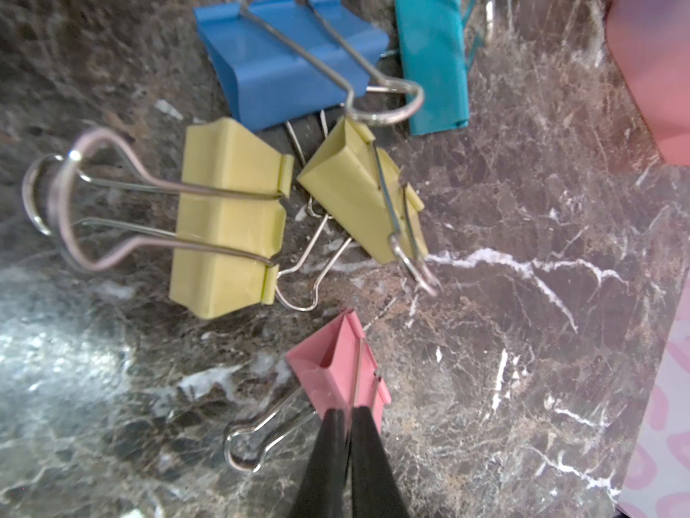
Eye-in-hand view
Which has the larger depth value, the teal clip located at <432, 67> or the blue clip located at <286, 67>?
teal clip
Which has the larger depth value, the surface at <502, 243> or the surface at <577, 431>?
surface at <577, 431>
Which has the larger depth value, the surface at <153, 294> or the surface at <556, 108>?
surface at <556, 108>
